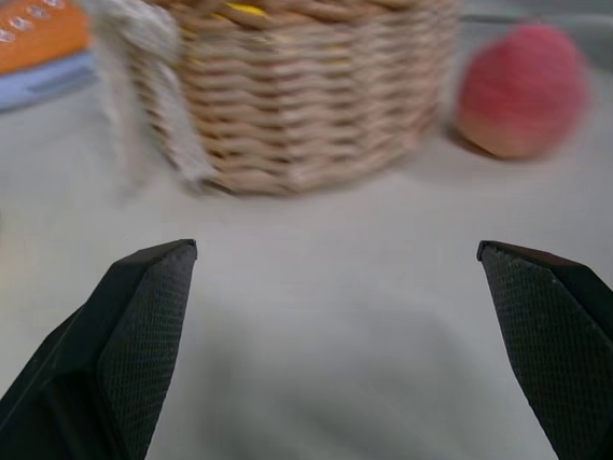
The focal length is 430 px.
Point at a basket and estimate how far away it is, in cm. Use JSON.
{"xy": [300, 83], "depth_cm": 18.7}
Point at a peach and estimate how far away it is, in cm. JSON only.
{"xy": [523, 92], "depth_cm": 21.3}
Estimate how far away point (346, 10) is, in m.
0.172
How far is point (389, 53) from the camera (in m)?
0.192
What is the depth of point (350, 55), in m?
0.184
